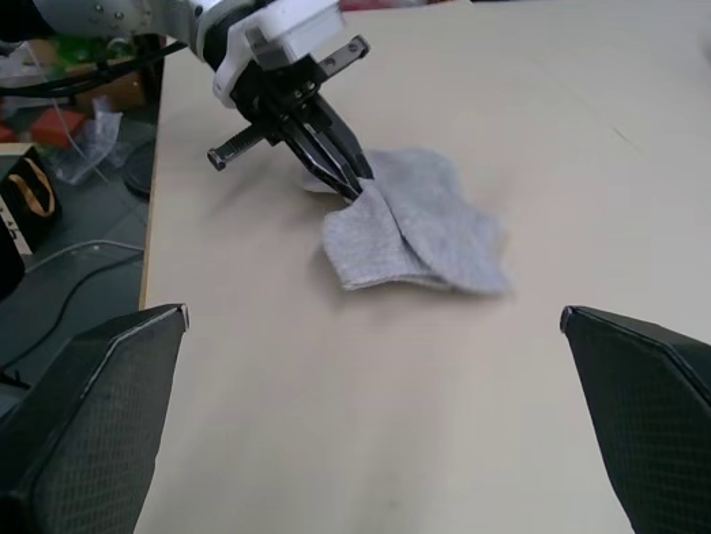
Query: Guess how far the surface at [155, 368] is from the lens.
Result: 3 in.
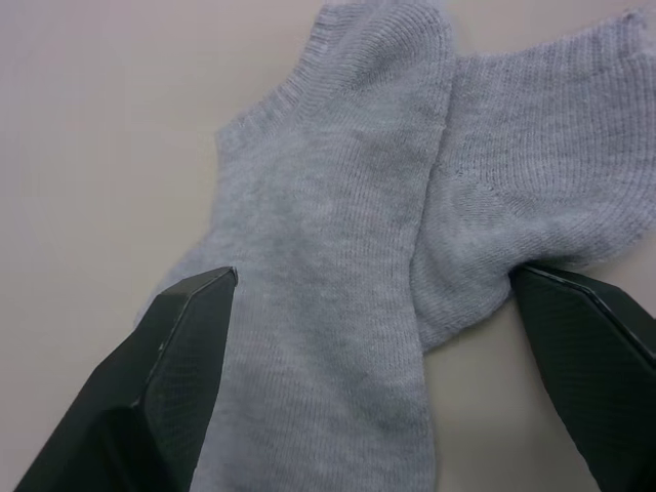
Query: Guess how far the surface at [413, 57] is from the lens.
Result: 4 in.
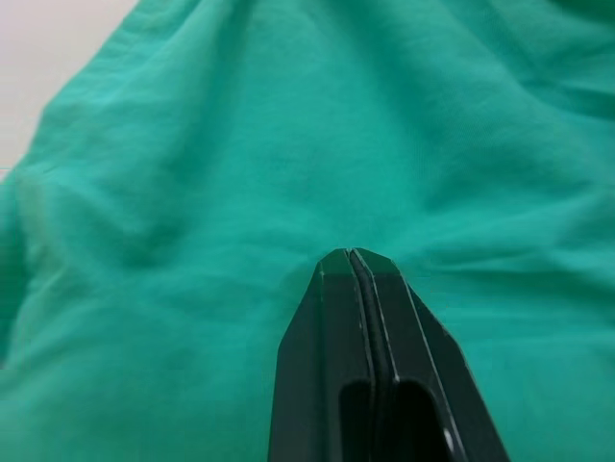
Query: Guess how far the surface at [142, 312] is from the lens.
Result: 3 in.
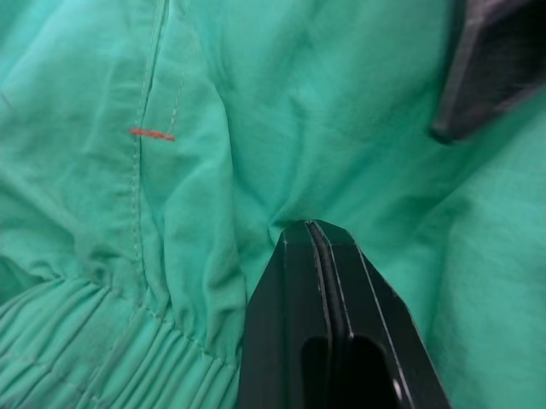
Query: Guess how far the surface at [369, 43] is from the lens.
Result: 3 in.
